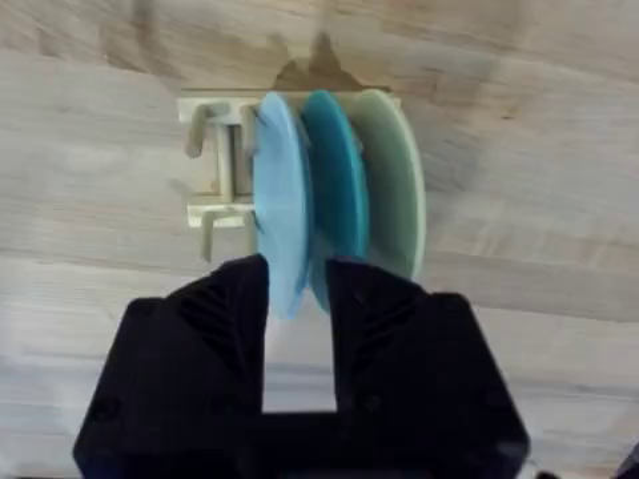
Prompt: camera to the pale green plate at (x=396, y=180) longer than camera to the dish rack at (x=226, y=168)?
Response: no

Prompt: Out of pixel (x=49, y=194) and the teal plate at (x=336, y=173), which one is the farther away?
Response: pixel (x=49, y=194)

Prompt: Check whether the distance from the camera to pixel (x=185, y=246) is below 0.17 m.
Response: no

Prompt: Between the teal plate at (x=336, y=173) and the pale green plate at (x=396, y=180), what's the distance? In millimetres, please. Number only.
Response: 27

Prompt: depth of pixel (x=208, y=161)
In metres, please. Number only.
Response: 0.299

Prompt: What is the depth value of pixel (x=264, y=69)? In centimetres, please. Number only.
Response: 27.6

